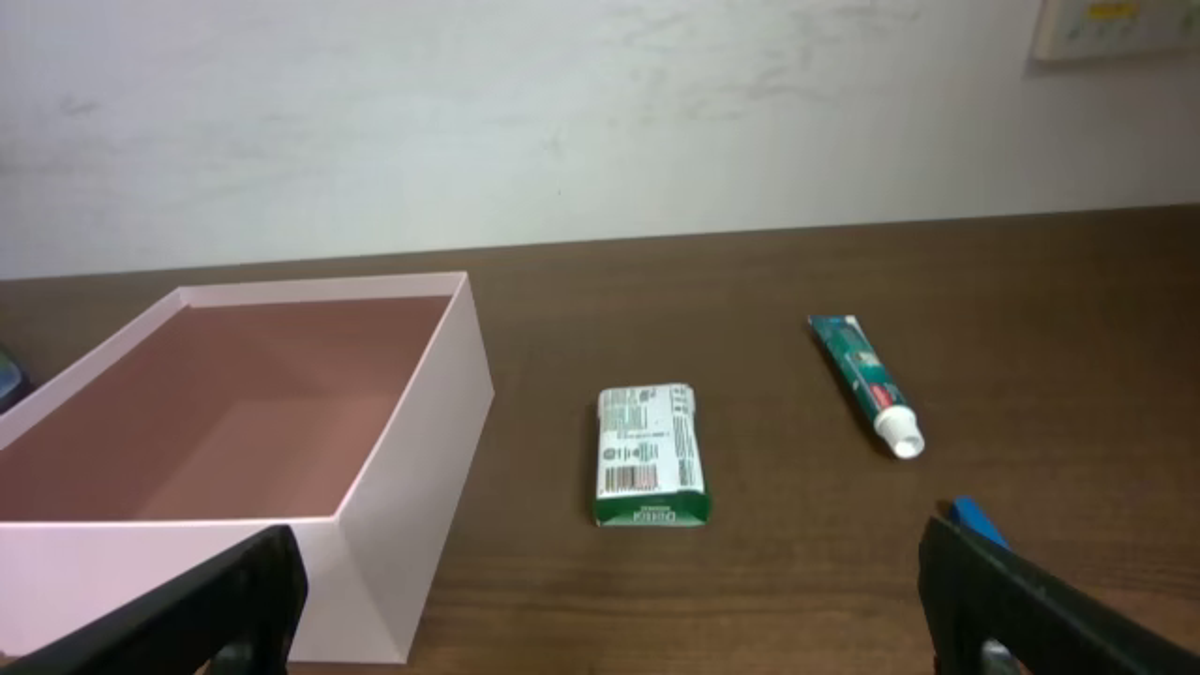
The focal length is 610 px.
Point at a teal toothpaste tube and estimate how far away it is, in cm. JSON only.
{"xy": [839, 330], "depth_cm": 41.4}
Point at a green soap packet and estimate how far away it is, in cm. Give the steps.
Location: (651, 494)
Endpoints: (599, 455), (698, 455)
Size in the image = 698 − 599 = 99 px
Real size ≈ 5.1 cm
Depth = focal length × real size ÷ size in the image = 610 × 5.1 ÷ 99 = 31.4 cm
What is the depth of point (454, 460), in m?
0.330
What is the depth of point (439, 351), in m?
0.311
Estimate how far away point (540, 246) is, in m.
0.622
